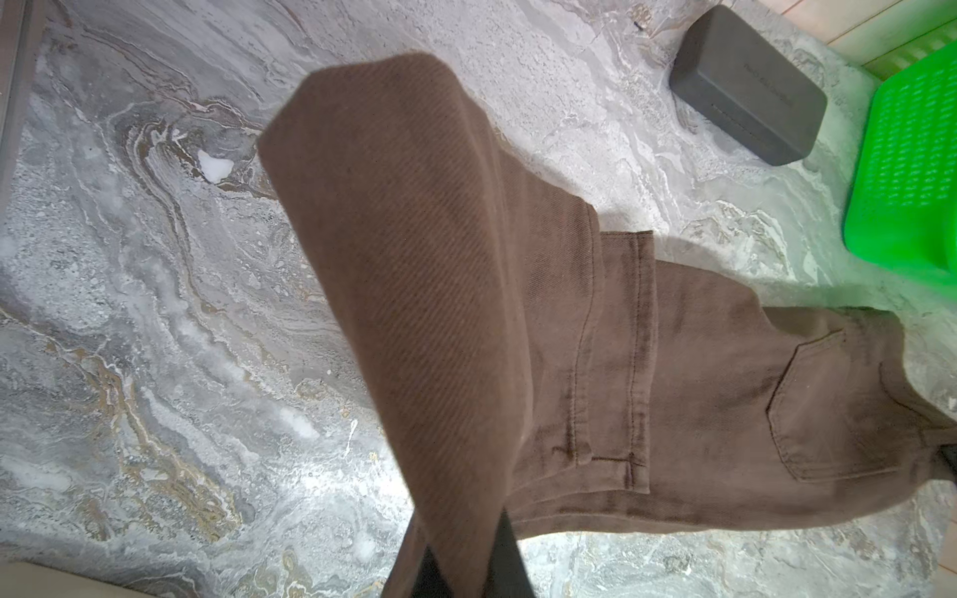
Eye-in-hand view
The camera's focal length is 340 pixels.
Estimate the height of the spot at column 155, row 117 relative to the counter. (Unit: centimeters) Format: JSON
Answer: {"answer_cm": 0.0}
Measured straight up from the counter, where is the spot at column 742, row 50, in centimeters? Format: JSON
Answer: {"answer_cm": 3.3}
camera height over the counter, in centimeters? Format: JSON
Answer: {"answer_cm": 27.3}
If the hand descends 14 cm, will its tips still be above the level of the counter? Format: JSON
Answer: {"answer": true}
